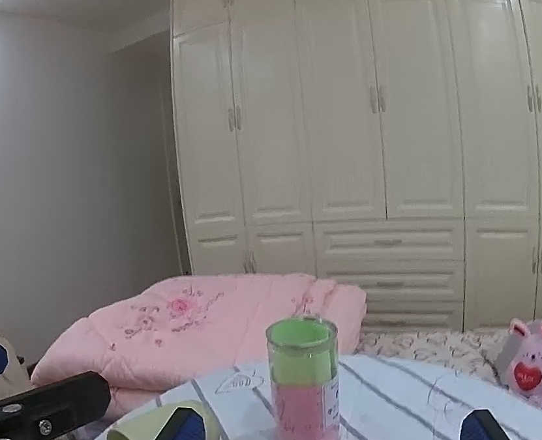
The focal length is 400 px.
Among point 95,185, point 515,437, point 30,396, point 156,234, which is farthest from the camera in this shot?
point 156,234

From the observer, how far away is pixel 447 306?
195.3 cm

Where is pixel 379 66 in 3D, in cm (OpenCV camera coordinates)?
(52.4, -82.3, 194.9)

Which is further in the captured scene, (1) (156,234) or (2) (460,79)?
(1) (156,234)

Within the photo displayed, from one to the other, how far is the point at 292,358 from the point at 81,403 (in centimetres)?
24.4

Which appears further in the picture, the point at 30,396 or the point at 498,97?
the point at 498,97

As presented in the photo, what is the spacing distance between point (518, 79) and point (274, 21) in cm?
133.6

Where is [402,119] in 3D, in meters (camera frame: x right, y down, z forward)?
(0.642, -0.535, 1.943)

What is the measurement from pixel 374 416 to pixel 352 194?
5.754 feet

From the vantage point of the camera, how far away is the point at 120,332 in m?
1.173

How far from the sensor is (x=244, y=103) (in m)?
2.254

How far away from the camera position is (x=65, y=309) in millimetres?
2746

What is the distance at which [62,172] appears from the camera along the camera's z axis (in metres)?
2.855

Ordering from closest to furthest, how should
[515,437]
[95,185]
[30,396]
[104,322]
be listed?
[30,396]
[515,437]
[104,322]
[95,185]

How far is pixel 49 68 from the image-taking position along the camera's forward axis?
270.1cm

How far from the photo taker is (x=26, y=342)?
2.368 metres

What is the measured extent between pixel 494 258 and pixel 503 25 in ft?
4.139

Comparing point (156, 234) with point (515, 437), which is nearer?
point (515, 437)

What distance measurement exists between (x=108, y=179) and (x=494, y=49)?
301.2cm

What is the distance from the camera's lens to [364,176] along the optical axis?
2057 millimetres

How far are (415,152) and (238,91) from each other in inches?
41.08

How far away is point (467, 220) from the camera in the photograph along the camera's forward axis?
187.5 centimetres

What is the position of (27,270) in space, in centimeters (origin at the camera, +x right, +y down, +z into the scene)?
(-174.6, 24.9, 248.7)
